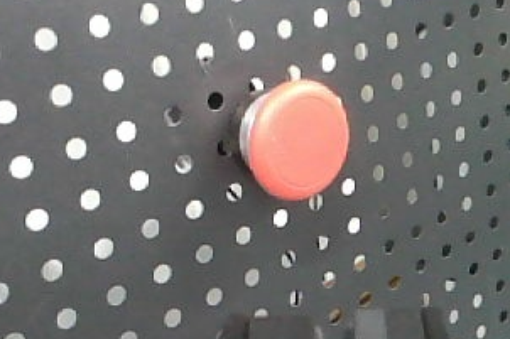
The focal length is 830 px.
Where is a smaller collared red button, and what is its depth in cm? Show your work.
Position in the image: (296, 139)
Edges: (293, 80), (293, 199)
Size in pixels = 199 - 80 = 119 px
True size ≈ 3.7 cm
Depth = focal length × true size / size in pixels = 830 × 3.7 / 119 = 25.8 cm
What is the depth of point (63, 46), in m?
0.24
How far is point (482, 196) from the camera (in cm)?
36.7
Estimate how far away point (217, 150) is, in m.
0.28
